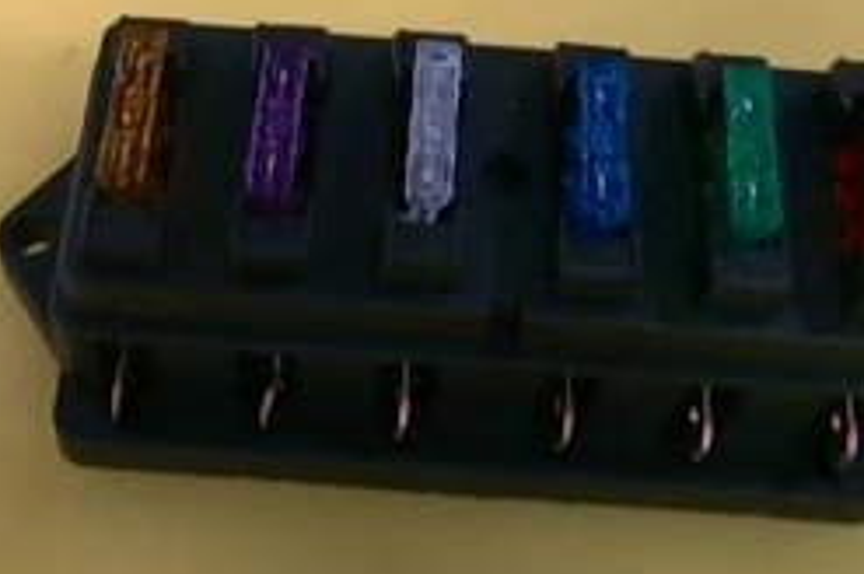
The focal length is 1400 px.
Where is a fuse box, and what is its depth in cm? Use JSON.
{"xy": [435, 260], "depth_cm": 13.1}
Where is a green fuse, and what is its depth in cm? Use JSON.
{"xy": [746, 169], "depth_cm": 13.5}
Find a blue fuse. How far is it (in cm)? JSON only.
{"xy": [599, 169], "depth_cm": 13.4}
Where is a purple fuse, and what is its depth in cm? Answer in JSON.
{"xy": [288, 57], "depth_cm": 14.5}
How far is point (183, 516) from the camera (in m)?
0.152
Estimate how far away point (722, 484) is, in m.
0.144
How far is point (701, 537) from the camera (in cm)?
15.2
